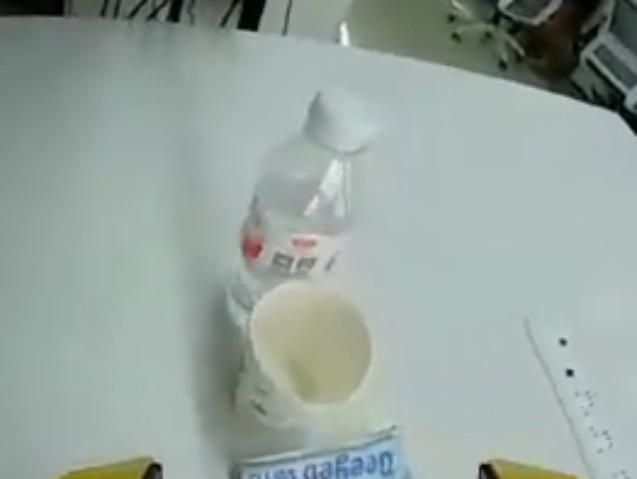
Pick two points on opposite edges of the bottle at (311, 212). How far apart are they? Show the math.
Physical span: about 5.3 cm
Endpoints: (255, 195), (350, 224)
Apparent span = sqrt((350 - 255)^2 + (224 - 195)^2) = 99 px
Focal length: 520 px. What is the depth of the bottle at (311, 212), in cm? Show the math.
Depth = focal length * physical span / apparent span = 520 * 5.3 / 99 = 27.8 cm
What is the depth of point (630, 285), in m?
0.54
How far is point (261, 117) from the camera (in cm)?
51.4
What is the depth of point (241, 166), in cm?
45.6
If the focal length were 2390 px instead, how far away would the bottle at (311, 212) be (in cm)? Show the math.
Depth = focal length * physical span / apparent span = 2390 * 5.3 / 99 = 127.9 cm
